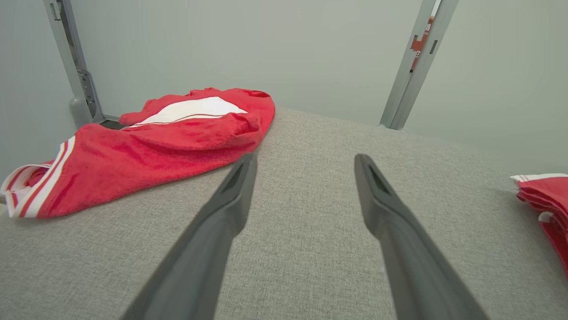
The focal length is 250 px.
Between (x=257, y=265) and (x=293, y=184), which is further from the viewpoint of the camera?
(x=293, y=184)

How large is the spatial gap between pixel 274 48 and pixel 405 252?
691 millimetres

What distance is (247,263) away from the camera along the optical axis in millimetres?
199

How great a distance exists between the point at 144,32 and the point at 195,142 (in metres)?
0.64

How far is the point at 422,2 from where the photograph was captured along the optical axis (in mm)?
543

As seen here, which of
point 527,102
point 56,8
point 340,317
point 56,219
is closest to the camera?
point 340,317

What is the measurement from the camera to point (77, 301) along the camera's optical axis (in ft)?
0.56

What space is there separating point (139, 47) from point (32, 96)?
1.013 feet

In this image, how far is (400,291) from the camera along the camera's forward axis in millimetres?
62

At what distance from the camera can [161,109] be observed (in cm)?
37.2

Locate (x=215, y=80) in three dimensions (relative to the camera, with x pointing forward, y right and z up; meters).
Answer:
(0.749, -0.208, 0.243)

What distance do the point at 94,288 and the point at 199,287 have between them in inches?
6.72

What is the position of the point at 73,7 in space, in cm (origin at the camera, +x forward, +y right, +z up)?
(69.6, -61.8, 44.5)

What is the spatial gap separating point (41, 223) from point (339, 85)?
0.66 m

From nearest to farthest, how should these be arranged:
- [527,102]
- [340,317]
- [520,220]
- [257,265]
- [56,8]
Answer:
1. [340,317]
2. [257,265]
3. [520,220]
4. [56,8]
5. [527,102]

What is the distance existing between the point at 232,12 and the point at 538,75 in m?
0.83

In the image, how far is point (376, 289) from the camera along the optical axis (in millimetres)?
189

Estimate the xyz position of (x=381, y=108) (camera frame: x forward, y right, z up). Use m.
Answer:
(0.707, 0.290, 0.154)

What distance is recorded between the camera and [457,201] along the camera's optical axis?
10.76 inches

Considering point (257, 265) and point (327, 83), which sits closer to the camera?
point (257, 265)

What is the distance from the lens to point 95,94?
85.1cm

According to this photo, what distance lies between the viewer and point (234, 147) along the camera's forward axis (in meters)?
0.28

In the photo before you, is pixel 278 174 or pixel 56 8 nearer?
pixel 278 174
